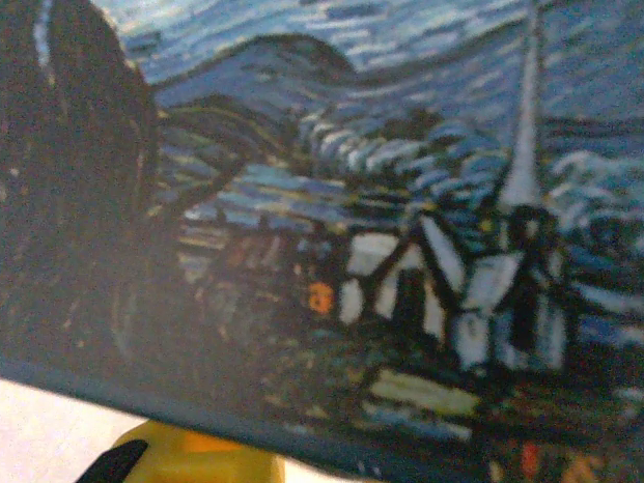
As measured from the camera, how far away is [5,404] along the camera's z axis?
0.514 feet

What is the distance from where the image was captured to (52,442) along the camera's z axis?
15.2 cm

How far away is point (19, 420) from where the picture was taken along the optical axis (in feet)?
0.51

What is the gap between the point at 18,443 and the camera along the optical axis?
0.16m

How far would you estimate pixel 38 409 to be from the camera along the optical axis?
6.03 inches

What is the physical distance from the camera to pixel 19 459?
15.6cm

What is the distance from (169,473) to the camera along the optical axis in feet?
0.18
